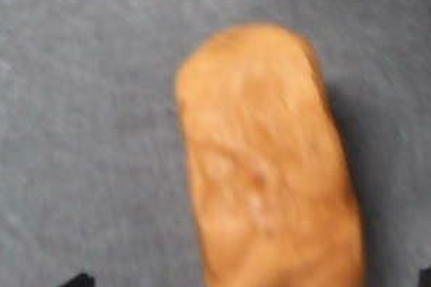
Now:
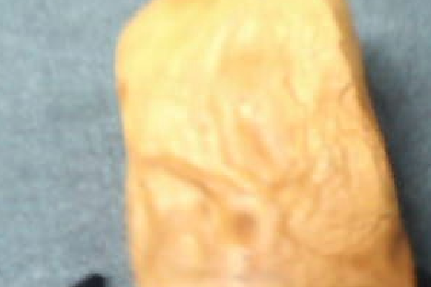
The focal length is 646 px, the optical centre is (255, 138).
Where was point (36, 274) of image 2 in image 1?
[109, 234]
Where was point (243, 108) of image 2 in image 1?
[256, 113]
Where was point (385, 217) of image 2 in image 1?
[341, 177]
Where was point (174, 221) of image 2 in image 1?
[218, 180]
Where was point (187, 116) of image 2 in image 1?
[224, 119]
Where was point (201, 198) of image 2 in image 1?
[233, 166]
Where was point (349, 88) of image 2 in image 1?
[320, 104]
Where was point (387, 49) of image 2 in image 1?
[343, 89]
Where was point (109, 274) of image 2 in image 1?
[158, 235]
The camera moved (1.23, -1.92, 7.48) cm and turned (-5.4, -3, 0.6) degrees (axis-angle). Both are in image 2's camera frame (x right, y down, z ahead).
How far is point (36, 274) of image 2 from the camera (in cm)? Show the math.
Same point in image 1: (109, 234)
Lens distortion: small
With the camera's turn undone = (109, 234) rotated by (5.4, 3, -0.6) degrees = (146, 173)
Parallax in x = 146 − 36 = 110 px
Pixels from centre = 146 − 255 = -109 px
Depth = (focal length × move right − pixels from centre × move ahead) / parallax = (646 × 1.23 − (-109) × 7.48) / 110 = (794.58 − (-815.32)) / 110 = 1609.9 / 110 = 14.6 cm
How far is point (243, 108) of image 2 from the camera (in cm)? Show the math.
Same point in image 1: (256, 113)
Lens distortion: small
With the camera's turn undone = (256, 113) rotated by (5.4, 3, -0.6) degrees = (289, 51)
Parallax in y = 51 − 108 = -57 px
Pixels from centre = 51 − 138 = -87 px
Depth = (focal length × move down − pixels from centre × move ahead) / parallax = (646 × (-1.92) − (-87) × 7.48) / (-57) = (-1240.32 − (-650.76)) / (-57) = -589.56 / (-57) = 10.3 cm
